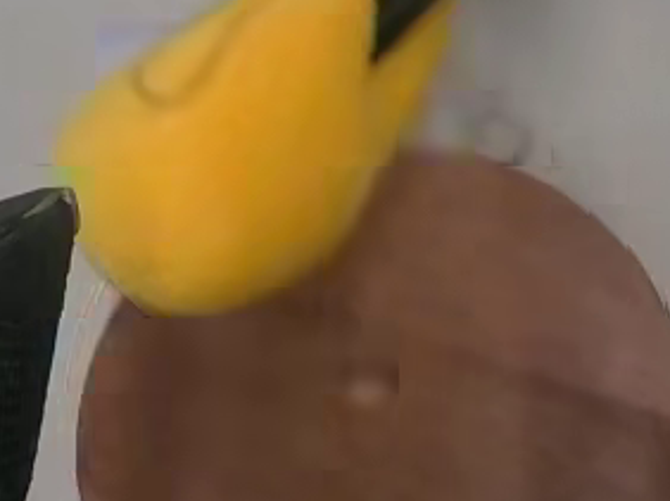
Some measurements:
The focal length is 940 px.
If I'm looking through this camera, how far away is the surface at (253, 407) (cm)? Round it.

Approximately 23 cm.

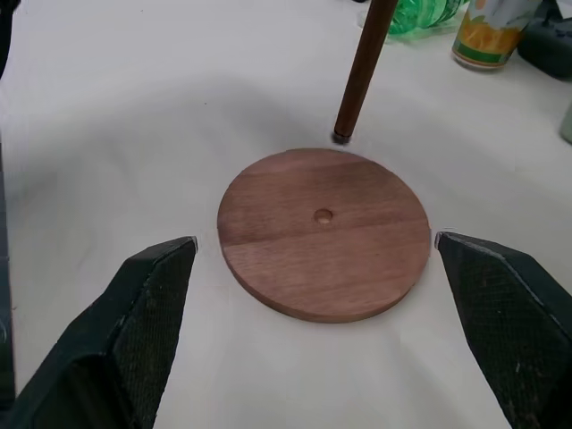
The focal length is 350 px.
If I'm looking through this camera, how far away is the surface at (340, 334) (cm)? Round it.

Approximately 20 cm.

